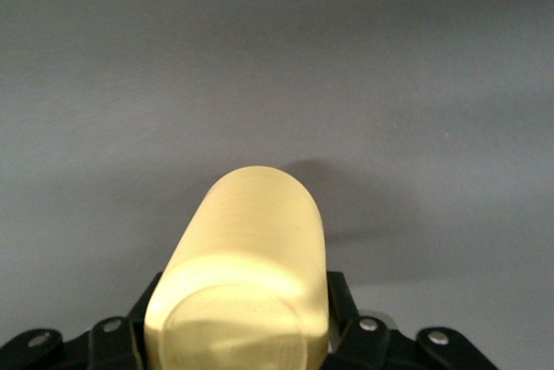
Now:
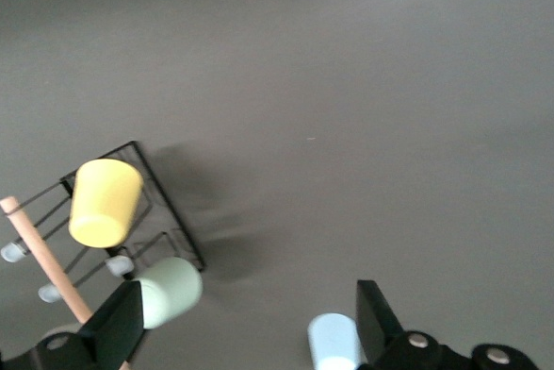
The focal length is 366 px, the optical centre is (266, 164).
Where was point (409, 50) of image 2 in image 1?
out of view
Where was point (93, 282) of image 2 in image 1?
out of view
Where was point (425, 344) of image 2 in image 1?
on the gripper
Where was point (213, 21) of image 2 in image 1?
[249, 158]
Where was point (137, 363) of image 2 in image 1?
out of view
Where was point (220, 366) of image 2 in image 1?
out of view
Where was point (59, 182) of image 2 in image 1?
out of view
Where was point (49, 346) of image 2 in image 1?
on the gripper
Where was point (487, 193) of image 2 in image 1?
out of view
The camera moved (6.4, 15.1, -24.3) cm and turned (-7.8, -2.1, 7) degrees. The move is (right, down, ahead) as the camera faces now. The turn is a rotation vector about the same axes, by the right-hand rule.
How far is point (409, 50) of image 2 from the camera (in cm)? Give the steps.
Match in image 1: out of view, so can't triangulate
Depth by eye ≈ 46.5 cm
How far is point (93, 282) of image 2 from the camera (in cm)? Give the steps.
Match in image 1: out of view, so can't triangulate
Depth by eye ≈ 60.7 cm
